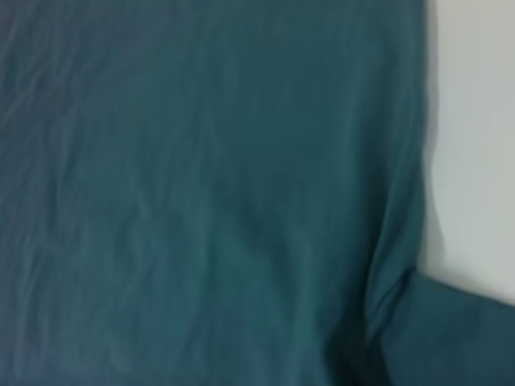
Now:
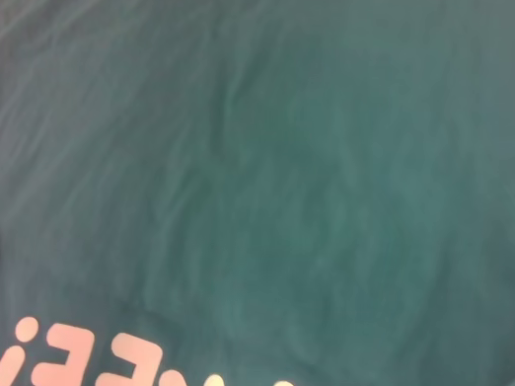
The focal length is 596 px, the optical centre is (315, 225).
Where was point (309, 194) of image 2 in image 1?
[117, 236]
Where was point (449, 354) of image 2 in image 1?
[221, 322]
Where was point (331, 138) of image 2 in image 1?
[128, 184]
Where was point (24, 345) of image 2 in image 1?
out of view
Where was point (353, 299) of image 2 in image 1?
[153, 307]
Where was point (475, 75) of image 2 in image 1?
[219, 91]
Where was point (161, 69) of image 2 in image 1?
[13, 182]
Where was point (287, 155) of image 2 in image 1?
[100, 211]
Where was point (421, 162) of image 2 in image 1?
[190, 175]
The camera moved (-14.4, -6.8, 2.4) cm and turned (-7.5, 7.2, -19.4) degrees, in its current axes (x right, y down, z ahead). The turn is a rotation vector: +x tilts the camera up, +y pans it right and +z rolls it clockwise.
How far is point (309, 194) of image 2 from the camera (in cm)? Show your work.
In image 1: (117, 236)
Lens distortion: small
Without the rotation = (117, 236) rotated by (7.5, -7.2, 19.4) degrees = (49, 73)
Parallax in x = 49 - 309 = -260 px
Pixels from centre = 49 - 315 = -266 px
Depth = (focal length × move right - pixels from centre × move ahead) / parallax = (596 × (-14.4) - (-266) × 2.4) / (-260) = (-8582.4 - (-638.4)) / (-260) = -7944 / (-260) = 30.6 cm
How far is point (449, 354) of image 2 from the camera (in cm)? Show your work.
In image 1: (221, 322)
Lens distortion: small
Without the rotation = (221, 322) rotated by (7.5, -7.2, 19.4) degrees = (130, 196)
Parallax in x = 130 - 449 = -319 px
Pixels from centre = 130 - 315 = -185 px
Depth = (focal length × move right - pixels from centre × move ahead) / parallax = (596 × (-14.4) - (-185) × 2.4) / (-319) = (-8582.4 - (-444)) / (-319) = -8138.4 / (-319) = 25.5 cm
